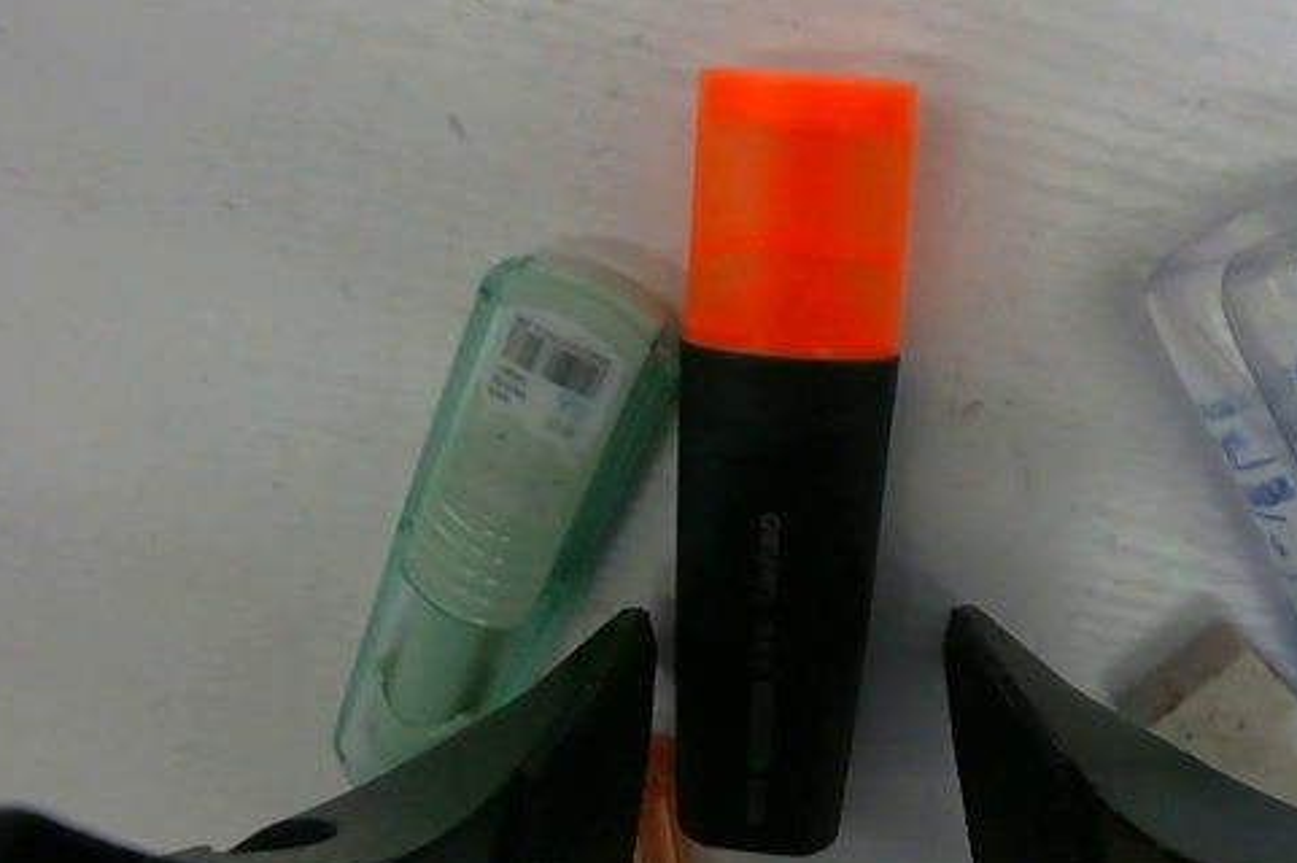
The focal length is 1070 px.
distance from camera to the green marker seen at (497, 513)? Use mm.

139mm

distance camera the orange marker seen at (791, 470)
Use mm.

129mm

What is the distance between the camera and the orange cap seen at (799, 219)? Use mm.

123mm

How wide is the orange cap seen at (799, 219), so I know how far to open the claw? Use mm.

25mm

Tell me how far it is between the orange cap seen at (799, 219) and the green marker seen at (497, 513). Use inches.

2.2in

